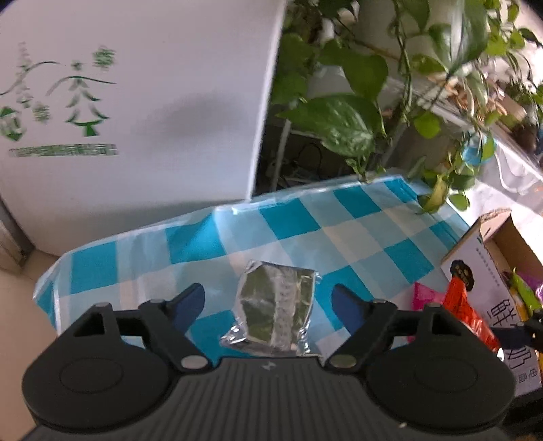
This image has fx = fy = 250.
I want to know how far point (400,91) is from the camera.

about 8.2in

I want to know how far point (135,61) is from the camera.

about 6.2in

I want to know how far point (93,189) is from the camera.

about 10.8in

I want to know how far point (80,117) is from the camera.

about 7.6in

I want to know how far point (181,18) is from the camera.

about 5.3in

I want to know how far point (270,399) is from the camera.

about 1.8in

